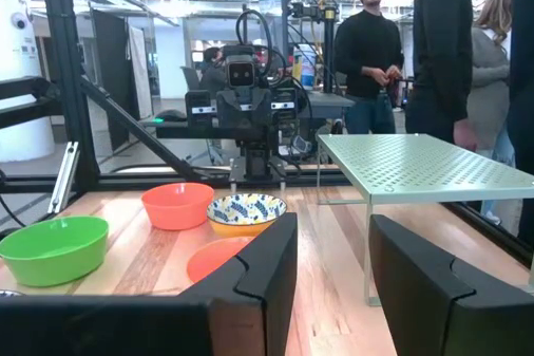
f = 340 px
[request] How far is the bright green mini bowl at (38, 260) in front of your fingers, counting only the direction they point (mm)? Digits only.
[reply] 226
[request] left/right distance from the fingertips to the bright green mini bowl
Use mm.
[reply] left by 314
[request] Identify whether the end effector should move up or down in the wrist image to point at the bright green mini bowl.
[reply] down
